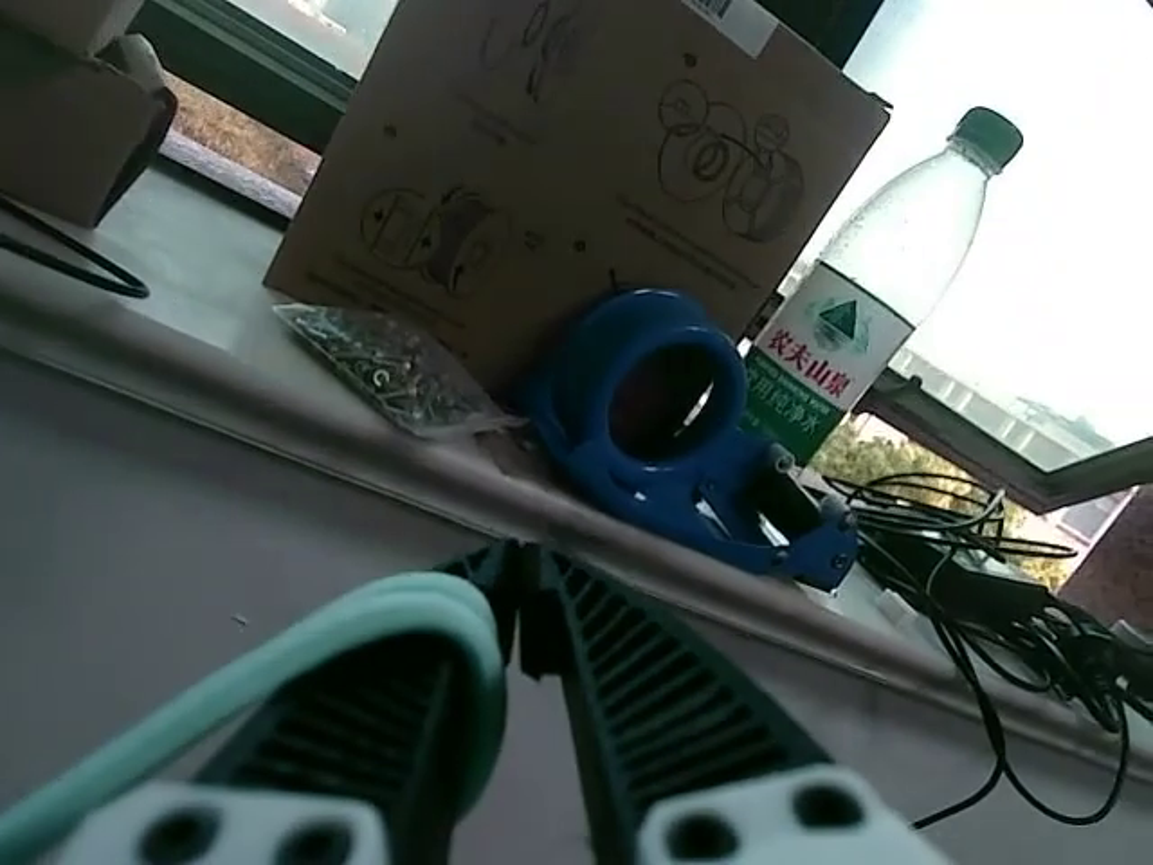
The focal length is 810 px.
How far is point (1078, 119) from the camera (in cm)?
70.9
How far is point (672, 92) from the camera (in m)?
0.348
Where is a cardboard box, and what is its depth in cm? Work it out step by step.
Location: (534, 157)
Opposite edges: (366, 73), (783, 273)
Apparent size = √((783 − 366)² + (273 − 73)²) = 462 px
Real size ≈ 20.8 cm
Depth = focal length × real size ÷ apparent size = 810 × 20.8 ÷ 462 = 36.5 cm
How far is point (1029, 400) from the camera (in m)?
0.831
